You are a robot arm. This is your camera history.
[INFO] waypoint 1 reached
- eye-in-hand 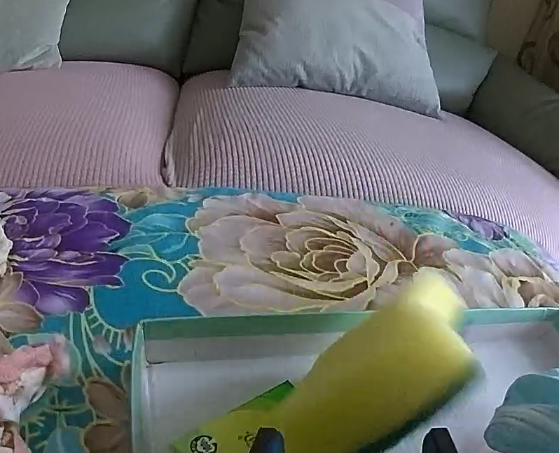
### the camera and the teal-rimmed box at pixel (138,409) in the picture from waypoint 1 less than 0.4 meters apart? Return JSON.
{"answer": true}

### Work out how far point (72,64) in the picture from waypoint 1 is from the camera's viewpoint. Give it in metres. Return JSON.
{"answer_m": 0.714}

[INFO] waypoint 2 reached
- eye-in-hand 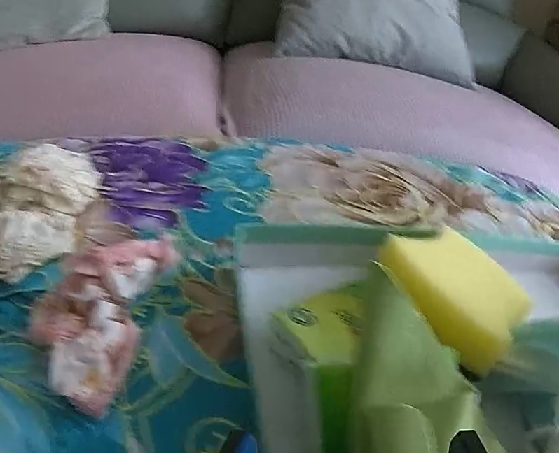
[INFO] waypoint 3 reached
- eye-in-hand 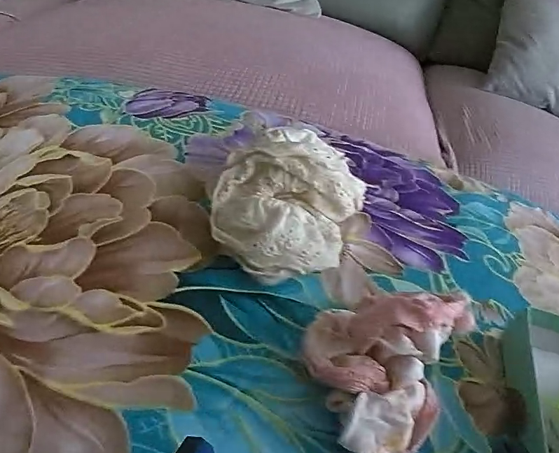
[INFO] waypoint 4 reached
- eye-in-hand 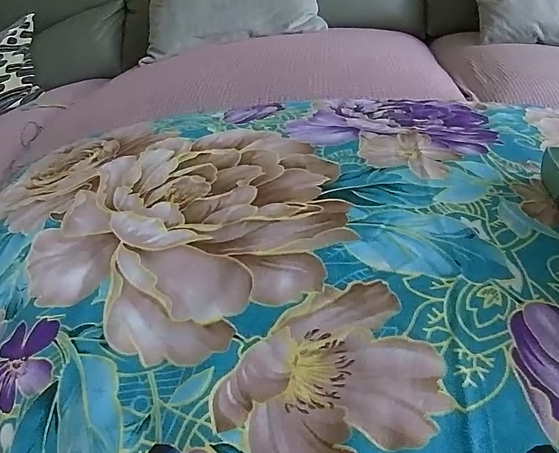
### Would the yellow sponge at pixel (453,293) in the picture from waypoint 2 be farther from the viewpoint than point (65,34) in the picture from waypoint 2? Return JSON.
{"answer": false}

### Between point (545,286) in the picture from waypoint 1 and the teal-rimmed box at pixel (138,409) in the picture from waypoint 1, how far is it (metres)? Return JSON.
{"answer_m": 0.366}

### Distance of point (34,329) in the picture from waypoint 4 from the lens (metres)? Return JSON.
{"answer_m": 0.258}

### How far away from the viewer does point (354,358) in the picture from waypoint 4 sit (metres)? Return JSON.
{"answer_m": 0.201}

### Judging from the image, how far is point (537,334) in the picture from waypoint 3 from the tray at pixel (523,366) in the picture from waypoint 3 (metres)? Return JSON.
{"answer_m": 0.040}

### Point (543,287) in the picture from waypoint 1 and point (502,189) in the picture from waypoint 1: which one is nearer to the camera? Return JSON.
{"answer": "point (543,287) in the picture from waypoint 1"}

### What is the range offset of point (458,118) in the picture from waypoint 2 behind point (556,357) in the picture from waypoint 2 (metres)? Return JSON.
{"answer_m": 0.455}

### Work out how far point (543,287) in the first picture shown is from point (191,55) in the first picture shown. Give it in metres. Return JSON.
{"answer_m": 0.817}

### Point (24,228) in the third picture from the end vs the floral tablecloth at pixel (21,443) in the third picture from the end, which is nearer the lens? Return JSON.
{"answer": "floral tablecloth at pixel (21,443) in the third picture from the end"}

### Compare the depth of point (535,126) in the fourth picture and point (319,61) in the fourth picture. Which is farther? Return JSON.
{"answer": "point (319,61) in the fourth picture"}

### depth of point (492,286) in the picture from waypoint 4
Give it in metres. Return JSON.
{"answer_m": 0.223}

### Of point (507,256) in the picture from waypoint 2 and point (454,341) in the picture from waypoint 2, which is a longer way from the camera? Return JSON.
{"answer": "point (507,256) in the picture from waypoint 2"}

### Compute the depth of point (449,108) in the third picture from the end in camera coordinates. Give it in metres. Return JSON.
{"answer_m": 0.637}

